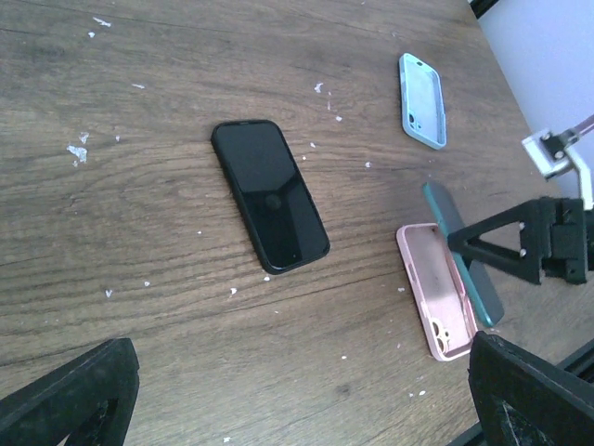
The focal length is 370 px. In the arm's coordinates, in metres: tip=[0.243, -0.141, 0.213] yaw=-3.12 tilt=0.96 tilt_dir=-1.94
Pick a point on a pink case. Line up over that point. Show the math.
Pink case: at (444, 306)
Going straight down, the gripper lands at: (168, 378)
Gap right in the image: about 0.296 m
Gap up in the image: about 0.079 m
Image right, in the arm's axes = (cos(yaw), sin(yaw)) = (cos(-3.12), sin(-3.12)) = (-1.000, -0.022)
Image up, in the arm's axes = (-sin(yaw), cos(yaw)) = (0.022, -1.000)
Move = gap right * image right + gap up * image up = 0.296 * (-1.000, -0.022) + 0.079 * (0.022, -1.000) = (-0.294, -0.086) m
New position = tip + move = (0.243, -0.141) + (-0.294, -0.086) = (-0.051, -0.227) m
Distance to move = sqrt((-0.294)^2 + (-0.086)^2) = 0.306 m
Lined up before moving (within 0.02 m)? 0.306 >= 0.02, so no
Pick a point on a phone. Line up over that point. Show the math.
Phone: at (277, 208)
Going straight down, the gripper lands at: (168, 378)
Gap right in the image: about 0.076 m
Gap up in the image: about 0.147 m
Image right, in the arm's axes = (cos(yaw), sin(yaw)) = (cos(-3.12), sin(-3.12)) = (-1.000, -0.022)
Image up, in the arm's axes = (-sin(yaw), cos(yaw)) = (0.022, -1.000)
Move = gap right * image right + gap up * image up = 0.076 * (-1.000, -0.022) + 0.147 * (0.022, -1.000) = (-0.073, -0.149) m
New position = tip + move = (0.243, -0.141) + (-0.073, -0.149) = (0.170, -0.290) m
Distance to move = sqrt((-0.073)^2 + (-0.149)^2) = 0.166 m
Lined up before moving (within 0.02 m)? 0.166 >= 0.02, so no
